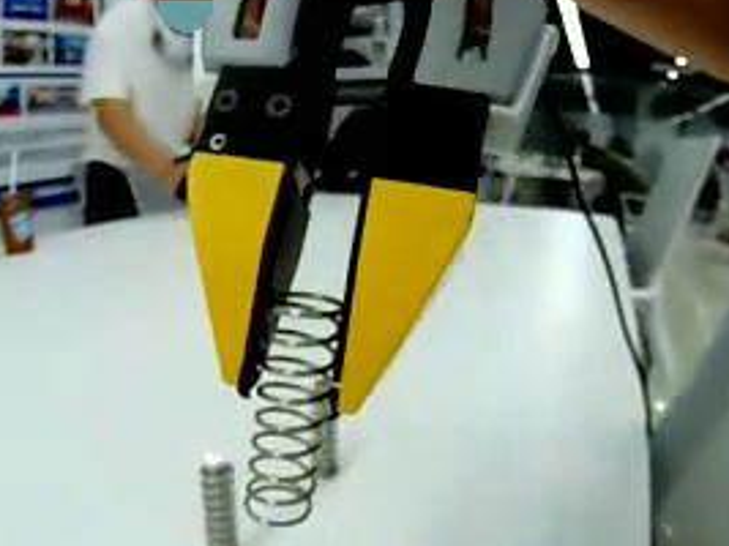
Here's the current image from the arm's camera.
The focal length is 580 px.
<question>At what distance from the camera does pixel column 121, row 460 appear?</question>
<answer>Pixel column 121, row 460 sits 31.8 cm from the camera.</answer>
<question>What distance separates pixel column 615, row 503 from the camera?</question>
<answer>Looking through the camera, pixel column 615, row 503 is about 29.3 cm away.</answer>
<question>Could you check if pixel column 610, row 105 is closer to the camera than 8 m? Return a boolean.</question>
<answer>true</answer>
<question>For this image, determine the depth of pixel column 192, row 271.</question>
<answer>The distance between the lens and pixel column 192, row 271 is 80.9 cm.</answer>
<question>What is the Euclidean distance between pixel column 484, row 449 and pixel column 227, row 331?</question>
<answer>As the crow flies, pixel column 484, row 449 to pixel column 227, row 331 is 28.6 cm.</answer>
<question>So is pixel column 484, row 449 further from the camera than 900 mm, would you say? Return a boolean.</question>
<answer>false</answer>
